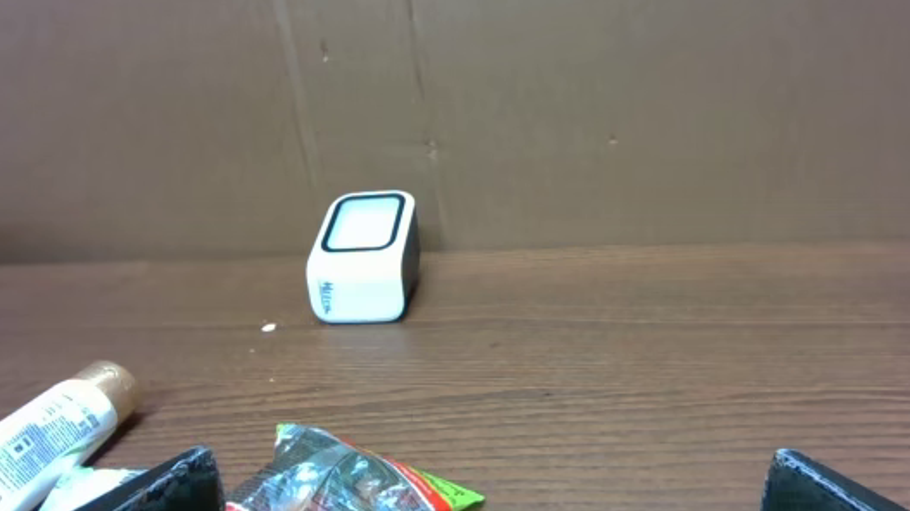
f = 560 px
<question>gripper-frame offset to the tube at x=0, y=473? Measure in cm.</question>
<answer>left by 28.9 cm, down by 17.2 cm, forward by 17.5 cm</answer>
